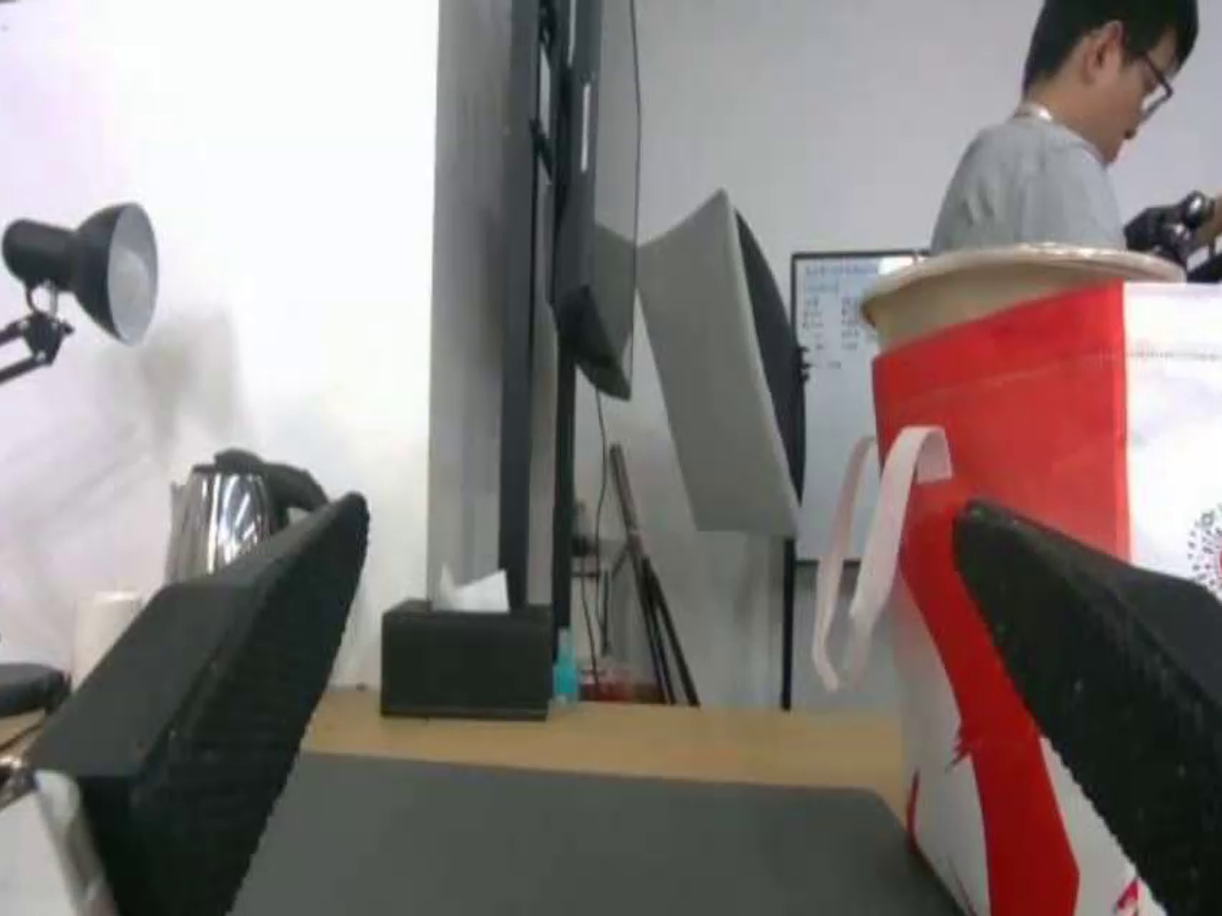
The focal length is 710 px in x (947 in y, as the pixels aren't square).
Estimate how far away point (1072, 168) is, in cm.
105.2
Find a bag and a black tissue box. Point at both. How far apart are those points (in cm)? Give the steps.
Bag: at (1120, 413), depth ≈ 31.7 cm
Black tissue box: at (452, 665), depth ≈ 84.8 cm
Difference across the image ≈ 44.6 cm
Depth difference = 84.8 - 31.7 = 53.1 cm
Total distance = sqrt(difference across the image^2 + depth difference^2) = sqrt(44.6^2 + 53.1^2) = 69.3 cm
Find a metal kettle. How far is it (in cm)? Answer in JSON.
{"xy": [235, 499], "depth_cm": 85.7}
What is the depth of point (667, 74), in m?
3.246
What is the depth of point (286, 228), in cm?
97.5
